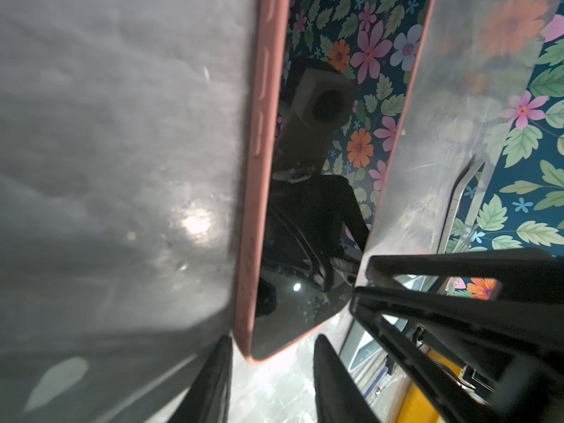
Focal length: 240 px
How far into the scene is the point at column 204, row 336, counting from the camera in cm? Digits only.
8.6
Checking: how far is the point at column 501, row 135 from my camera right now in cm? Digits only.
39.9
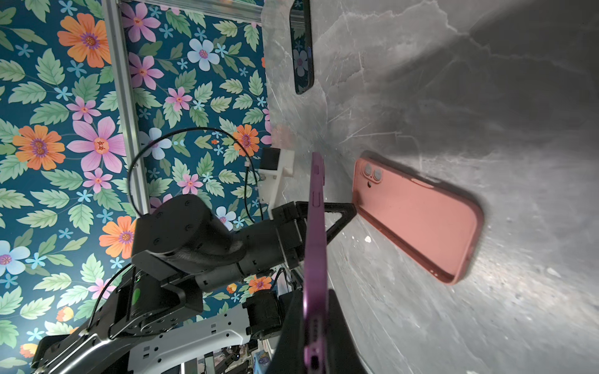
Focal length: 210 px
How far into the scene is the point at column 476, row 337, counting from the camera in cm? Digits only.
17.3
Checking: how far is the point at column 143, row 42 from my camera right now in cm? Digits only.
60.7
